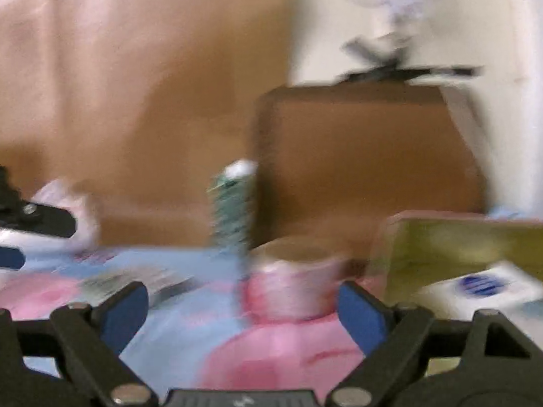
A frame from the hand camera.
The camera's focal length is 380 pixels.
1. How far from the camera would you say the blue oval label is? [cm] A rough figure will do. Spell it out.
Twenty-nine centimetres.
2. Before the grasp: does the green carton fit within a 12 centimetres grip aperture?
Yep.
3. Longest side of the green carton — how long? [cm] A rough figure will do. Spell it out.
Twelve centimetres.
4. Of the pink tub and the green carton, which is a longer way from the camera?
The green carton.
